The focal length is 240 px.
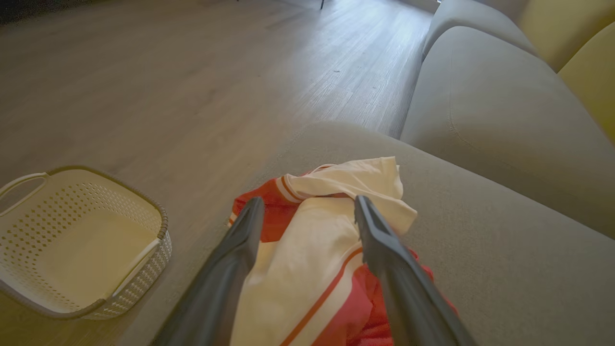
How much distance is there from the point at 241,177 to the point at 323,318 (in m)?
0.67

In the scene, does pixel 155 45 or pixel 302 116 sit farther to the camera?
pixel 155 45

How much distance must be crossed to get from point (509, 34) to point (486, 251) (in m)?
1.41

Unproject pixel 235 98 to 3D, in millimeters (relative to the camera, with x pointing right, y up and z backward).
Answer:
(-305, 294, -1021)

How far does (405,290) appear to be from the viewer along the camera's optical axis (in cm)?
6.1

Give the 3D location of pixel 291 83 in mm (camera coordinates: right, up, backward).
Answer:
(-69, 402, -1151)

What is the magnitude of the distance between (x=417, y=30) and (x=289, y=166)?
7.470ft

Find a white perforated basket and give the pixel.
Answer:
(119, 288)

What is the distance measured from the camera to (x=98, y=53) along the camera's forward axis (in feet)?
3.56

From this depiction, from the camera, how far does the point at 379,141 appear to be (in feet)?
1.21

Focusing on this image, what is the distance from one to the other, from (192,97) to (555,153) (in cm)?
116.4

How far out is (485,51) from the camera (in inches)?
33.76

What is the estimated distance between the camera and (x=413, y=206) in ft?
0.92

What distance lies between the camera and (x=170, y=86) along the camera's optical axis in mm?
1013

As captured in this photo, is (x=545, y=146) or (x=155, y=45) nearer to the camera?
(x=545, y=146)

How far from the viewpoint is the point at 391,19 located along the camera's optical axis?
2.08 meters

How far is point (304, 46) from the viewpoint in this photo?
1.44 metres

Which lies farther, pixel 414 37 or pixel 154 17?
pixel 414 37
